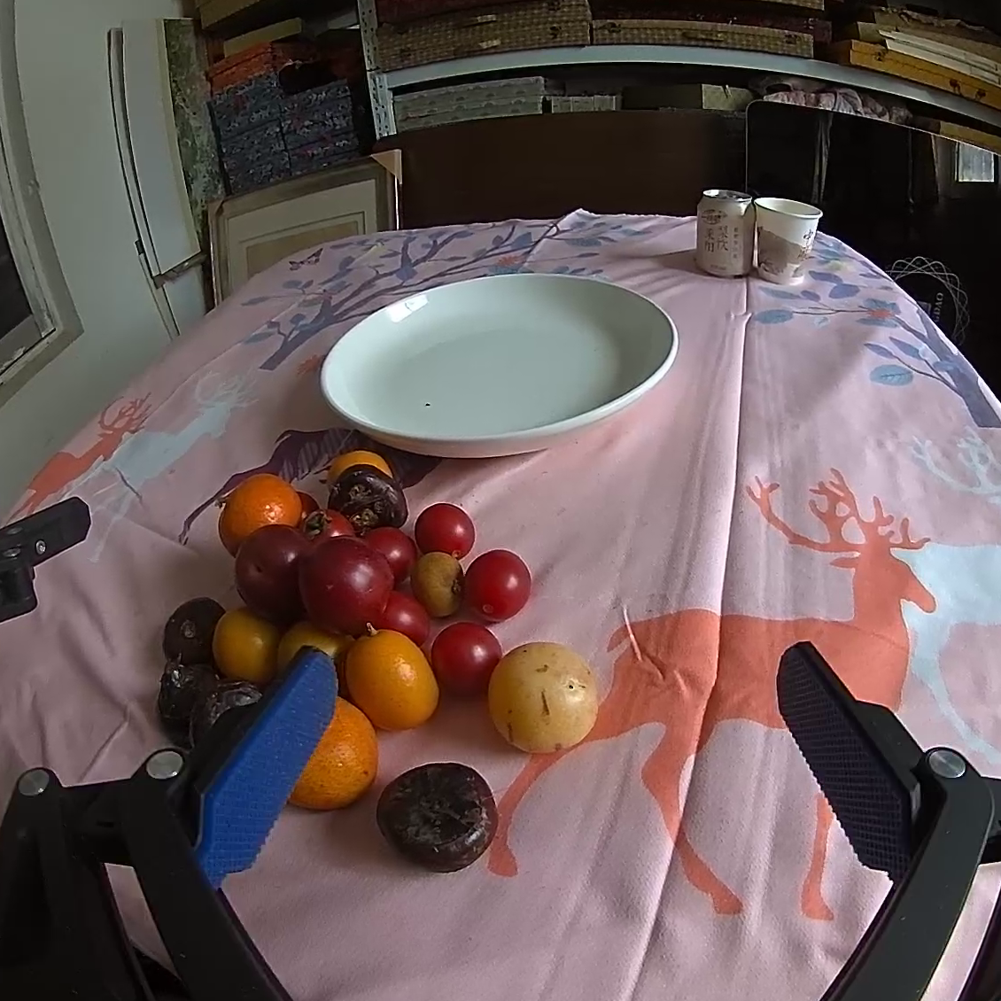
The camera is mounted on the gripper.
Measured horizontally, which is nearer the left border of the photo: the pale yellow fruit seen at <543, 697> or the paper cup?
the pale yellow fruit

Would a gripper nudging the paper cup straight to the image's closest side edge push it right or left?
right

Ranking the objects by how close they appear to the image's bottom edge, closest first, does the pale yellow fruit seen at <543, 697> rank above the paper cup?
yes

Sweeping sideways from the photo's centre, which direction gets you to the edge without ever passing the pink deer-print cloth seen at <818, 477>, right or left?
left

